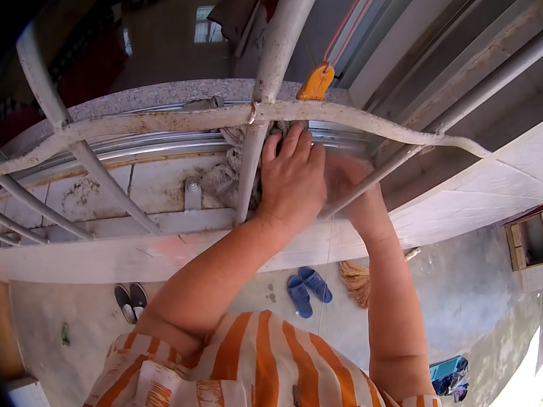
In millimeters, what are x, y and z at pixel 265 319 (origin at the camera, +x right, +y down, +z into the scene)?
(-17, 210, 377)

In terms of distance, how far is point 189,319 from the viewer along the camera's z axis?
22.8 cm

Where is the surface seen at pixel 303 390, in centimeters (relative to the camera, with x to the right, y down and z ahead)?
(2.2, 18.2, 16.5)

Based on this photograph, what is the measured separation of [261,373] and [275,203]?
7.44 inches

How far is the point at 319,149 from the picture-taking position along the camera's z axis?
0.290m

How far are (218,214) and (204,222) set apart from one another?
0.022 meters

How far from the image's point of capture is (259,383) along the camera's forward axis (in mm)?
153

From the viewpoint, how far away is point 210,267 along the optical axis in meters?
0.249

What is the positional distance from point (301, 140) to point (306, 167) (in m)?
0.046

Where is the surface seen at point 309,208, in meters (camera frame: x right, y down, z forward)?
(0.046, 0.006, 0.273)

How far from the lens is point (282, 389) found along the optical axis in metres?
0.155

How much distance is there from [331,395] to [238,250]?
7.39 inches

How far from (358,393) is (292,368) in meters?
0.078

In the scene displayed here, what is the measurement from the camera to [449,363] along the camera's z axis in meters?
1.185

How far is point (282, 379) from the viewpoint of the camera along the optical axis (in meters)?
0.167

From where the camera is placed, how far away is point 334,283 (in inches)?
50.88

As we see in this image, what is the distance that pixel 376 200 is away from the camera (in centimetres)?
27.0

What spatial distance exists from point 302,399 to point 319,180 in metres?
0.245
